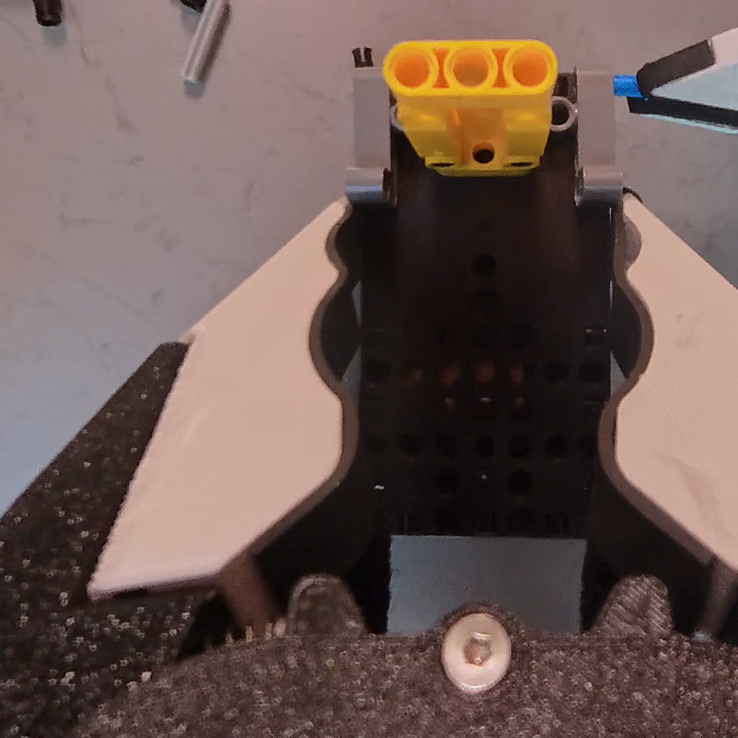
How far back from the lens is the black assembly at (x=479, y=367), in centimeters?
13.5 cm
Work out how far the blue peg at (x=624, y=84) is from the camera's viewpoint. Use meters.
0.116 m
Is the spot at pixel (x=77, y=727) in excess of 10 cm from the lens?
no
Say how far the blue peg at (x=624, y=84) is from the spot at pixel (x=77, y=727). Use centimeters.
13.0 cm
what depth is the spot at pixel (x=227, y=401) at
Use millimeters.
89 mm
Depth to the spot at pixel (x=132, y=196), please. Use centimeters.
16.1 cm
